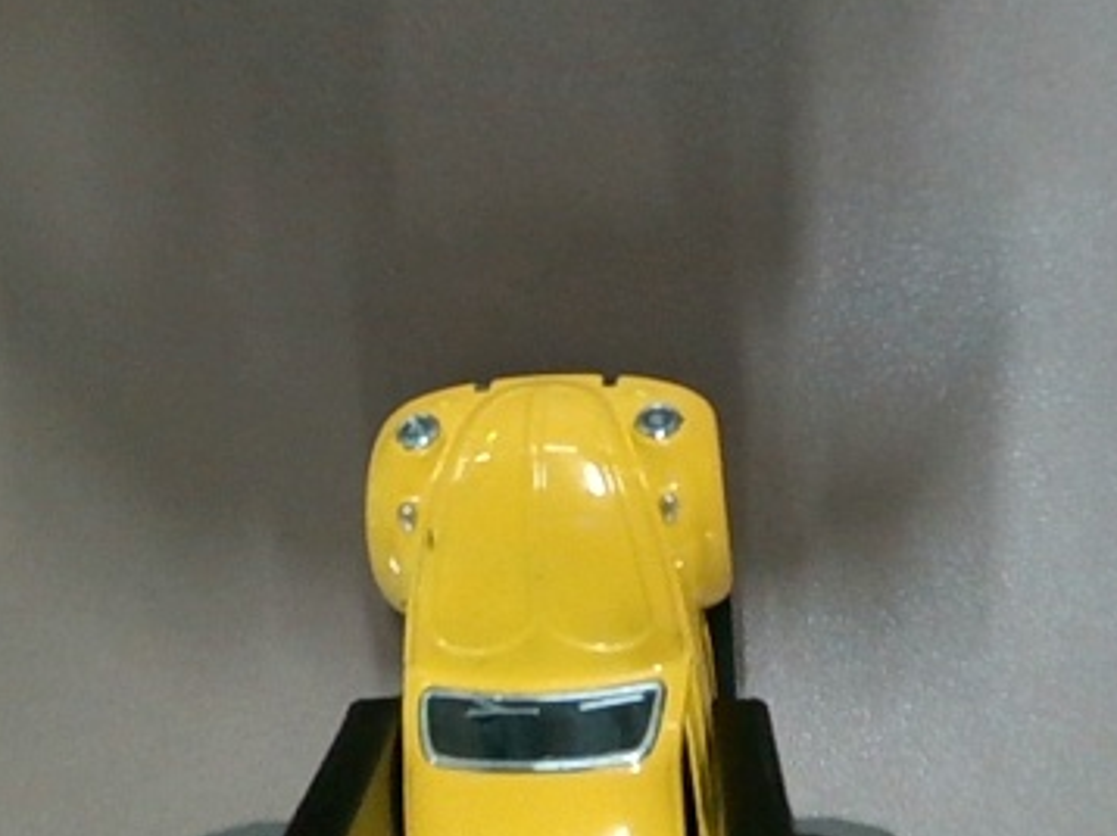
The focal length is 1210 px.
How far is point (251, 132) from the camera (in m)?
0.165
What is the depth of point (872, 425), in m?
0.166
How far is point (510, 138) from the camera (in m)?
0.163
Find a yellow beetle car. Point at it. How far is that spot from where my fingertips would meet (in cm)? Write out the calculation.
Where the fingertips would meet: pixel (561, 756), depth: about 16.4 cm
Yellow beetle car: pixel (547, 528), depth: about 13.7 cm
Ahead = object depth - fingertip depth = 13.7 - 16.4 = -2.7 cm
Right of the fingertips: about 0.0 cm
Down from the fingertips: about -3.6 cm
Total distance = sqrt(ahead^2 + right^2 + down^2) = sqrt((-2.7)^2 + 0.0^2 + (-3.6)^2) = 4.5 cm
